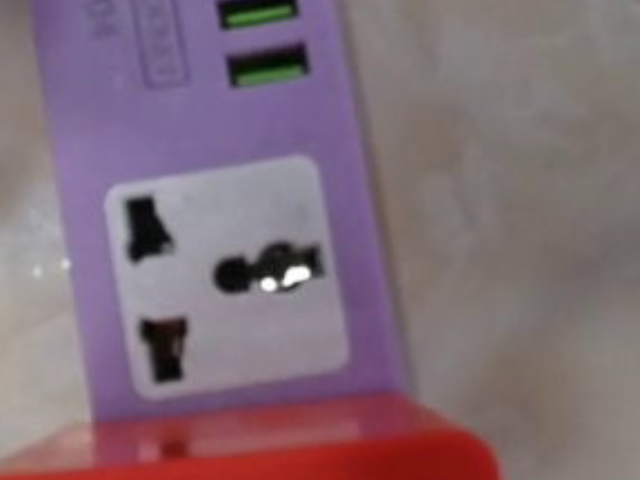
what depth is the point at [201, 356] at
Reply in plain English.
The distance between the lens and the point at [201, 356] is 6.9 in.
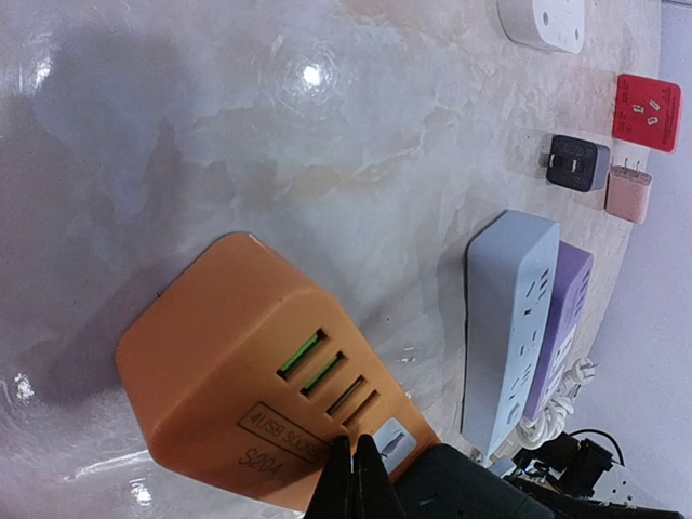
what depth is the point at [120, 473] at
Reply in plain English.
The distance between the lens and the point at [120, 473] is 3.5 in.
